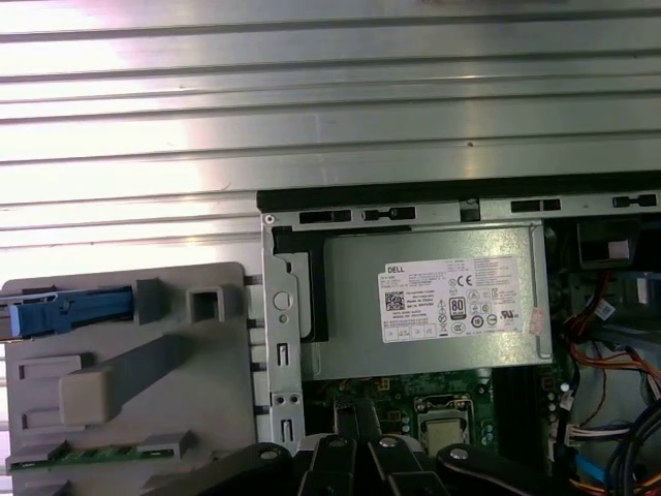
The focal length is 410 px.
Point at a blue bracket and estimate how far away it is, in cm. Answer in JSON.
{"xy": [56, 312], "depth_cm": 23.7}
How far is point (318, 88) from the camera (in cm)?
38.5
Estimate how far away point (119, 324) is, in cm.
36.7
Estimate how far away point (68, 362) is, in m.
0.357
